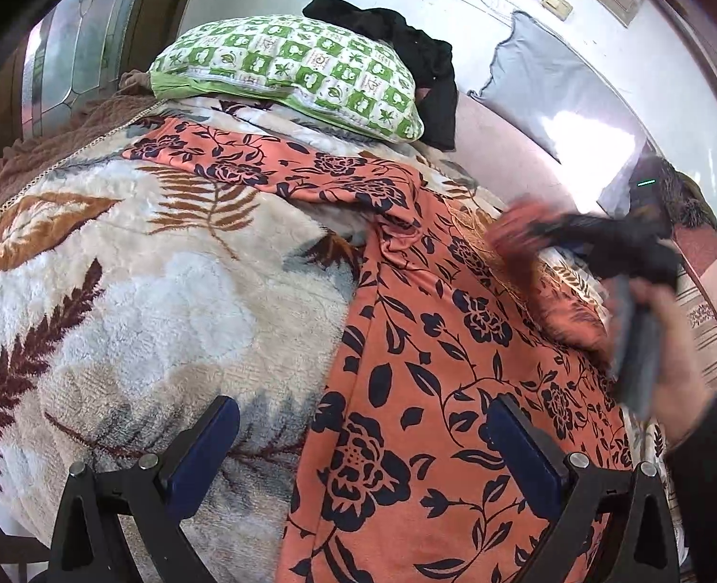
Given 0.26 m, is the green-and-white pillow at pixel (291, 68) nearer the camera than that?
nope
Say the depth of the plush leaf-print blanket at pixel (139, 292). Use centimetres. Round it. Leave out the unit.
15
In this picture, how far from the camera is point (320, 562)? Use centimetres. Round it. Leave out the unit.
10
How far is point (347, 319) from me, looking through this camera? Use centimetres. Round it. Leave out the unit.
21
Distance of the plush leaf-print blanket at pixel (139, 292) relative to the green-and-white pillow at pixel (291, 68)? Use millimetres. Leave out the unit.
404
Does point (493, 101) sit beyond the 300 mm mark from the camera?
yep
